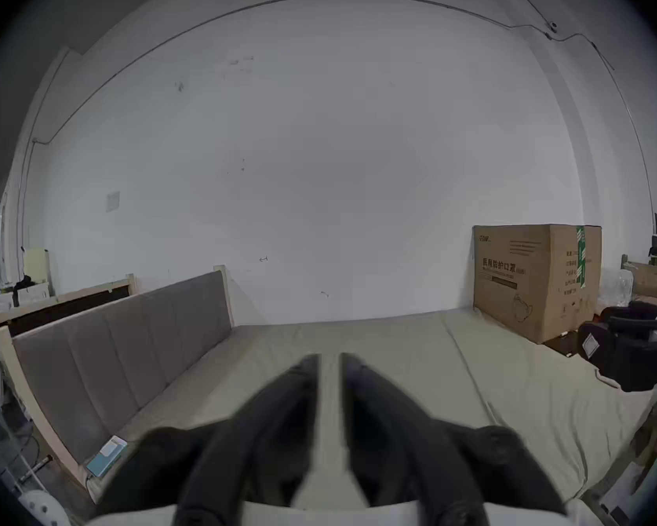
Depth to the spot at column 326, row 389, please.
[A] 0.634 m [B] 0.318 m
[A] 0.634 m
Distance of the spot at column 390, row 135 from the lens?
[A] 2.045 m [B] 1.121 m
[B] 1.121 m
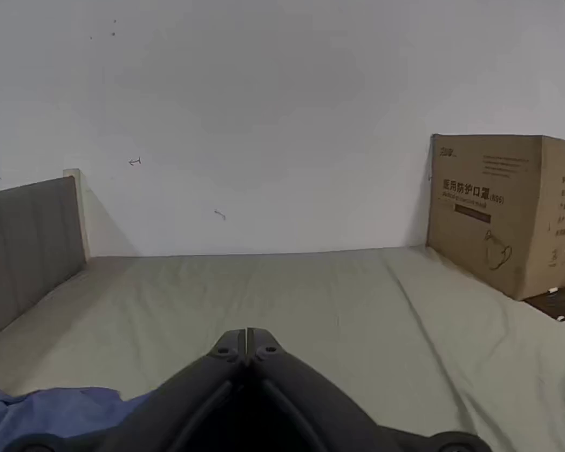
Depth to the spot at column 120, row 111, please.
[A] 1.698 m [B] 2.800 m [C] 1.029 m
[C] 1.029 m
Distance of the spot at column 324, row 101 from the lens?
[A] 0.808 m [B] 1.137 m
[B] 1.137 m
